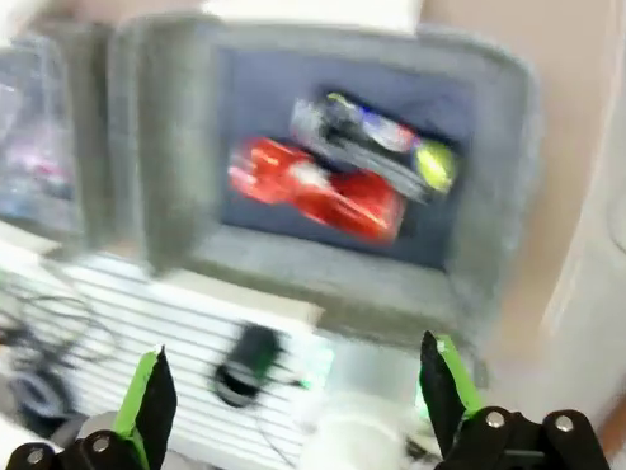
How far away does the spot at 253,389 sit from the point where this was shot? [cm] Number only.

61.9

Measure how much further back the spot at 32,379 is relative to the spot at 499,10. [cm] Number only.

47.9

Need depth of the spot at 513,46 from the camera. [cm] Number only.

32.6

